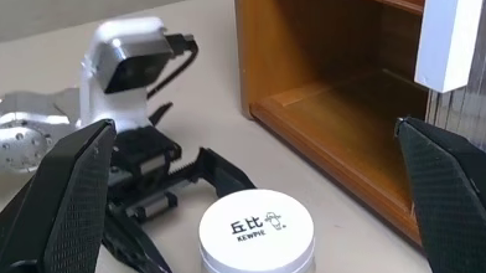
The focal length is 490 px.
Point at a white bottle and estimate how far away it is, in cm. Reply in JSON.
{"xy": [254, 232], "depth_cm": 23.2}
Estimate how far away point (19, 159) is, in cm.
35.3
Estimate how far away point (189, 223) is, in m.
0.369
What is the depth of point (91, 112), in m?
0.311
